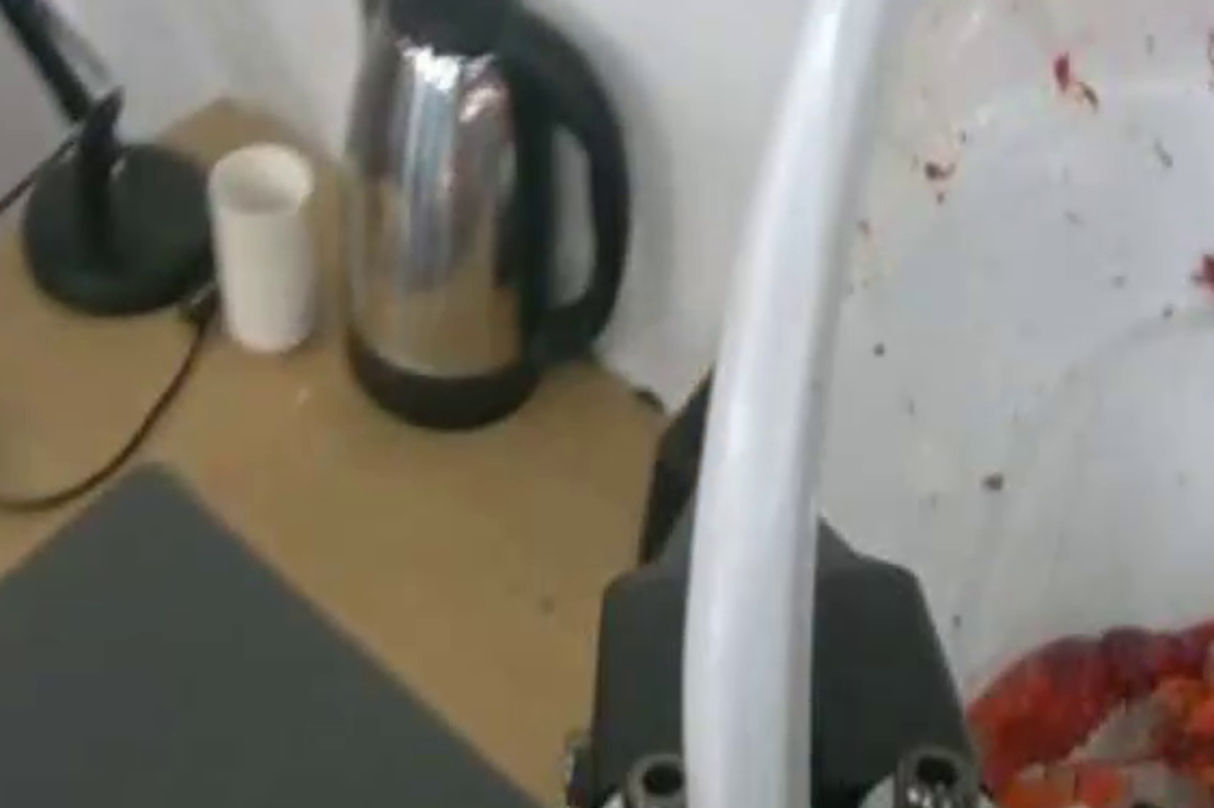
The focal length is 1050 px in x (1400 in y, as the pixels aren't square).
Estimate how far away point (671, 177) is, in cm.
72.5
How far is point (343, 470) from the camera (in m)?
0.725
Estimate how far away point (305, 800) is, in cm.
58.9
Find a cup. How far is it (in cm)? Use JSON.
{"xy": [264, 246], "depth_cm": 72.5}
